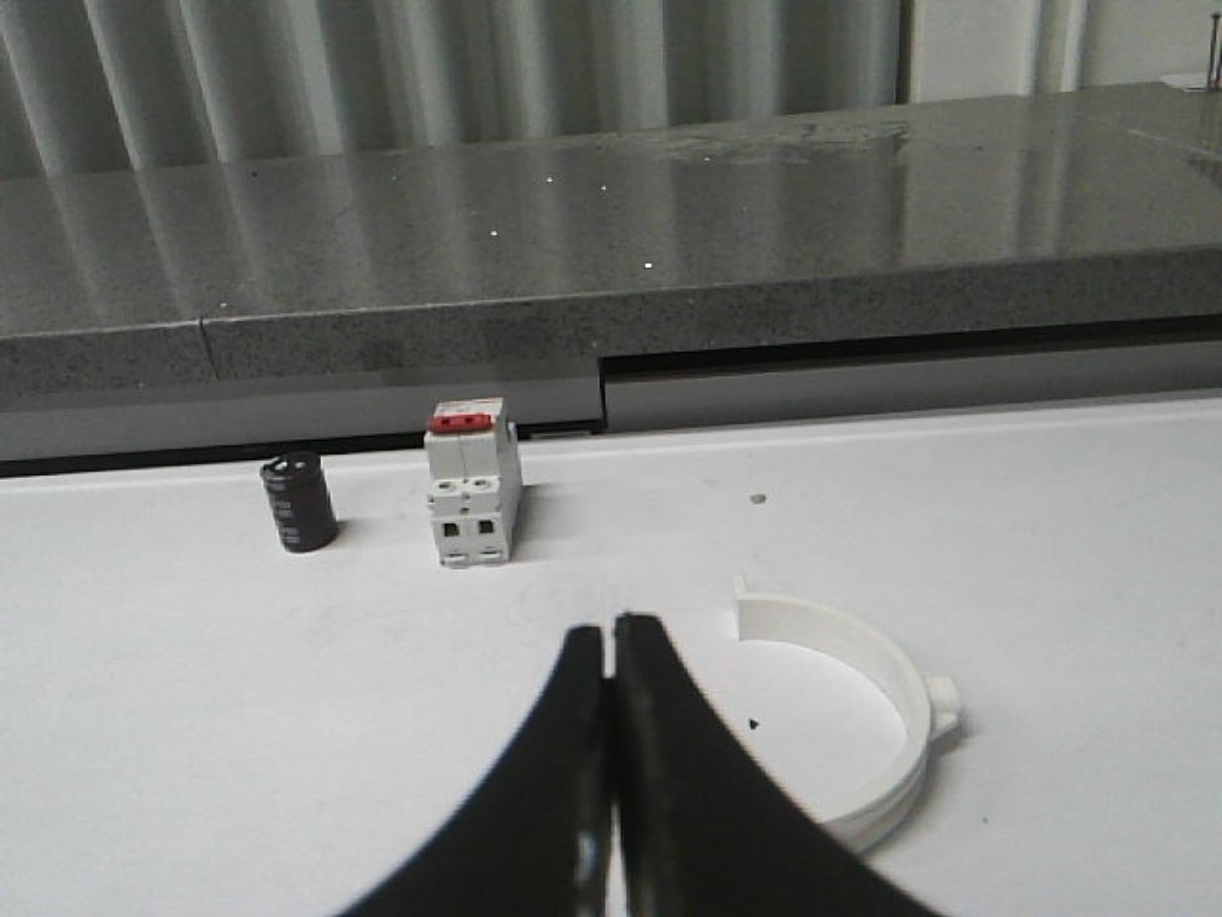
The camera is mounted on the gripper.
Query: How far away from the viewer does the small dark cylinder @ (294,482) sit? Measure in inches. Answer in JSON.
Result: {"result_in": 18.9}
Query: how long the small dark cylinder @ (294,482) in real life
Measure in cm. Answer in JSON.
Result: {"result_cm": 5.3}
